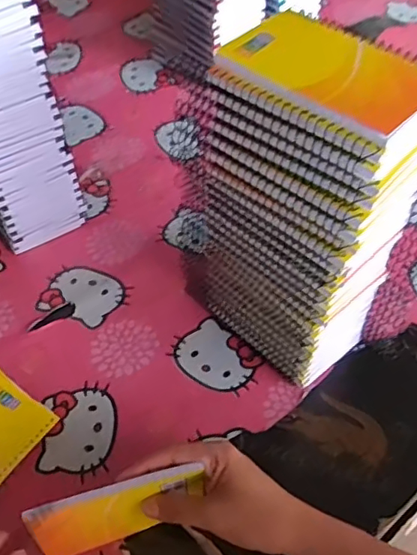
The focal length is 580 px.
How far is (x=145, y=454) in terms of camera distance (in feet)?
1.648

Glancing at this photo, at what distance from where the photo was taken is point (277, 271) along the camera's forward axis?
46.3 centimetres

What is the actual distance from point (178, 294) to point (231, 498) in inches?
10.10

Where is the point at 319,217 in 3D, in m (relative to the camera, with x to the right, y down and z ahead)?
(0.074, -0.039, 0.397)

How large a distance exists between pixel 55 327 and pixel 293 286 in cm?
26.3

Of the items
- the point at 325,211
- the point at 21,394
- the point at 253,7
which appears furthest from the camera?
the point at 253,7

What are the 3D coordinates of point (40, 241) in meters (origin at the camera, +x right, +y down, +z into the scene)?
(-0.190, -0.039, 0.660)

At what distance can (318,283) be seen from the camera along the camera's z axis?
436mm

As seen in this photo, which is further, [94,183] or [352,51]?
[94,183]

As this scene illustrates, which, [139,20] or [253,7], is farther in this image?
[139,20]

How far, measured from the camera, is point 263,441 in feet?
1.666

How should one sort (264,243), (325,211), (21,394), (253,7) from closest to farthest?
(325,211) → (264,243) → (21,394) → (253,7)

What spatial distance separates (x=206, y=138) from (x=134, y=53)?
563 mm

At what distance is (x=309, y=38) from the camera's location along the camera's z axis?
1.334 ft

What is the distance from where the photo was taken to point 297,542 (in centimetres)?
40.5

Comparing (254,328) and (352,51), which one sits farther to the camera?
(254,328)

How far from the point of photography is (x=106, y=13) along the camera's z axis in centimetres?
100.6

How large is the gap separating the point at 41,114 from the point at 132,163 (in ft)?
0.632

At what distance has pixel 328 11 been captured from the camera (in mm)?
1049

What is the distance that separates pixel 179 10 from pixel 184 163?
455mm

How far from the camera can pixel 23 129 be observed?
1.855ft

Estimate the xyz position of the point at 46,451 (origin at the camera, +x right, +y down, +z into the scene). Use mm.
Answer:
(-144, 155, 498)

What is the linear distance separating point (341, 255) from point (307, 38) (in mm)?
143
